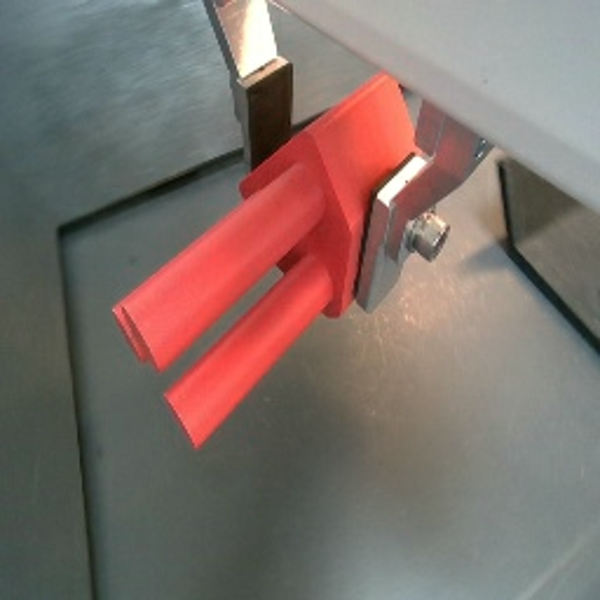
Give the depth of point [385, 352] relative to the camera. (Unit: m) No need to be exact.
0.20 m
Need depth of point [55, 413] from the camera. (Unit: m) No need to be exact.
0.17 m
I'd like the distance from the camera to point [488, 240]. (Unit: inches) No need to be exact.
9 in
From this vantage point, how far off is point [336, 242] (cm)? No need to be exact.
13 cm
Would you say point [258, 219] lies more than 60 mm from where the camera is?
yes
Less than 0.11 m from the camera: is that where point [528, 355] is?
no
